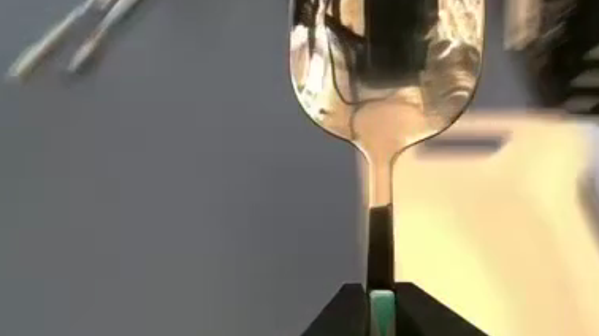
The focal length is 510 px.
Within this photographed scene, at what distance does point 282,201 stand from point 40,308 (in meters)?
0.17

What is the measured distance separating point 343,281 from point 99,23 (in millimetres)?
356

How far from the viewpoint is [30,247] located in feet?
1.12

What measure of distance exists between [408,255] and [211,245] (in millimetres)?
131

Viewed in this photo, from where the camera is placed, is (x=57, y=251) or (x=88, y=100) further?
(x=88, y=100)

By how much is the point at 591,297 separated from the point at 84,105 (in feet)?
1.31

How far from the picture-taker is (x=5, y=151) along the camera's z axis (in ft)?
1.32

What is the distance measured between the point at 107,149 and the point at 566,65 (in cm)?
54.4

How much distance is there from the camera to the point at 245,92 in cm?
44.9

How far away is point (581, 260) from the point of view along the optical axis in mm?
299

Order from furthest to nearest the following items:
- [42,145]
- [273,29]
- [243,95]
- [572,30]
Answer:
[572,30], [273,29], [243,95], [42,145]

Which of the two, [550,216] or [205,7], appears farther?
[205,7]

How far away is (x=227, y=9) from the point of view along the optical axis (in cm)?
53.2

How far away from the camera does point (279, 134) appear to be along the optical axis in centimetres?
41.5

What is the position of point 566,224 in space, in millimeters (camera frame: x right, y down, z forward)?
(172, 36, 318)

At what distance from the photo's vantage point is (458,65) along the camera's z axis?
117 mm

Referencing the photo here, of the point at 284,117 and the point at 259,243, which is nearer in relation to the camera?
the point at 259,243

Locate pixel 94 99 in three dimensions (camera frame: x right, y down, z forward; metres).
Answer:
(-0.170, -0.056, 0.442)

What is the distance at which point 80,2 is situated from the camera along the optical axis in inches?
21.16

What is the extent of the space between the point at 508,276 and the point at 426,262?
5.3 centimetres

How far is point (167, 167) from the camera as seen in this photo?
15.39 inches

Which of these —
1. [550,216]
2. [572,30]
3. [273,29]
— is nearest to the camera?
[550,216]

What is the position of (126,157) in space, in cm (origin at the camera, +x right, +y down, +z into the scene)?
(-13.0, -0.7, 39.7)
